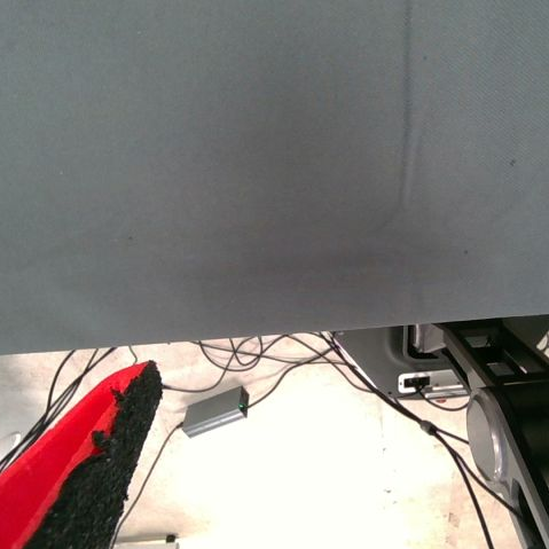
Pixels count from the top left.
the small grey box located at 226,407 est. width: 0.3 ft.
